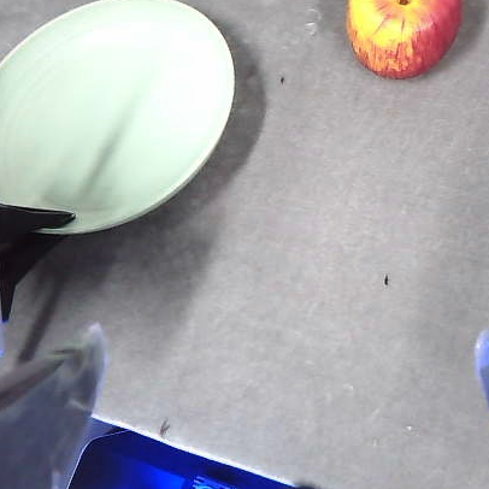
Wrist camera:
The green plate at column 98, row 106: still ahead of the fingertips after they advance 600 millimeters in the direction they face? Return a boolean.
False
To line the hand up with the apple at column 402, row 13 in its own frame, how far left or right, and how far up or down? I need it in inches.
Right 2.5 inches / up 3.2 inches.
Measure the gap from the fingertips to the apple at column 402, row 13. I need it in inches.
9.8 inches.
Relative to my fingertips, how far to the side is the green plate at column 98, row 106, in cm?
Left 14.8 centimeters.
